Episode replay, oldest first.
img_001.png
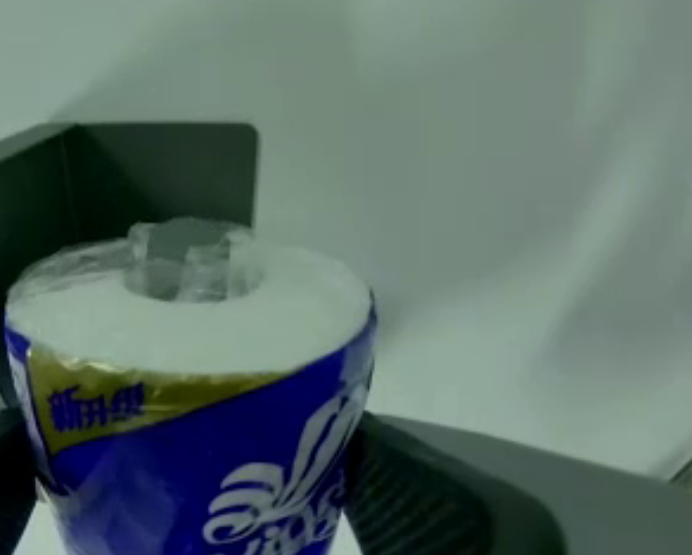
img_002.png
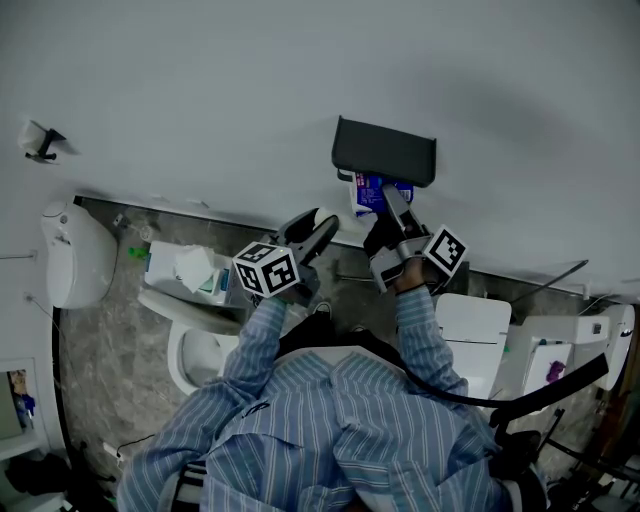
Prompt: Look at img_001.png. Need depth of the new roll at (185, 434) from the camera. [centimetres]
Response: About 5.4 cm.

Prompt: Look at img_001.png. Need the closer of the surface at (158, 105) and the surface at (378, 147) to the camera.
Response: I'd say the surface at (158, 105).

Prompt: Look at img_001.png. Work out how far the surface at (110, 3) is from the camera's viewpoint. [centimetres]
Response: 8.9 cm.

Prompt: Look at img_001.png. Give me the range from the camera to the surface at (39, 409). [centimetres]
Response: That's 4.5 cm.

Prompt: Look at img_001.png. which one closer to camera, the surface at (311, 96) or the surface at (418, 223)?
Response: The surface at (311, 96) is closer to the camera.

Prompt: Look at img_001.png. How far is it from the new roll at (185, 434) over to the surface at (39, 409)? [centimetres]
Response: Approximately 2.7 cm.

